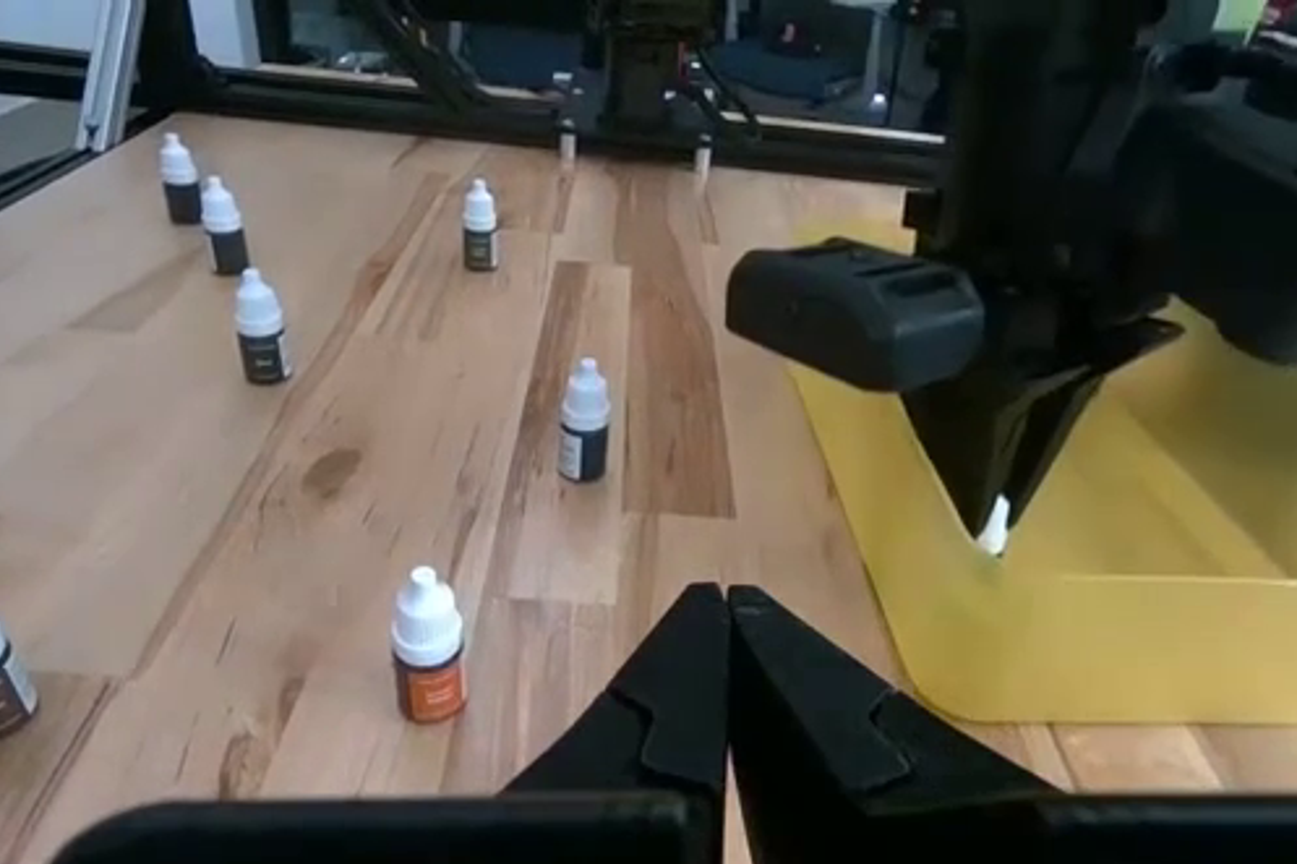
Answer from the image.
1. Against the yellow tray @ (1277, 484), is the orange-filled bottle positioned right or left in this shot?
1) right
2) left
2
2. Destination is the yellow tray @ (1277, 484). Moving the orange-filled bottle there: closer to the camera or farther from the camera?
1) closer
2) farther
2
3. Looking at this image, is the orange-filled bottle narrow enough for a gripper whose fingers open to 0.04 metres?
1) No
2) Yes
2
